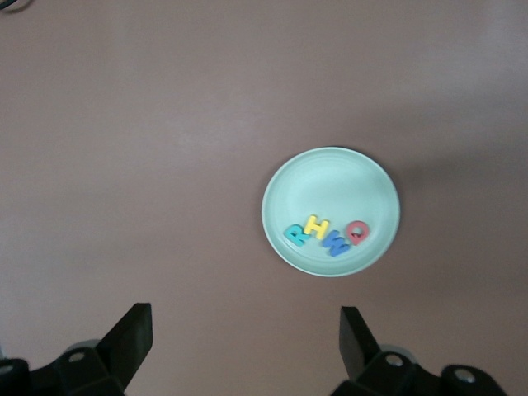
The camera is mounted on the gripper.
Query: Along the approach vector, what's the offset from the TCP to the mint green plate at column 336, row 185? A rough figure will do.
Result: Close to 13 inches.
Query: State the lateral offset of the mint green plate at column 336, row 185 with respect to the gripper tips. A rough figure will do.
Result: My estimate is 5 inches right.
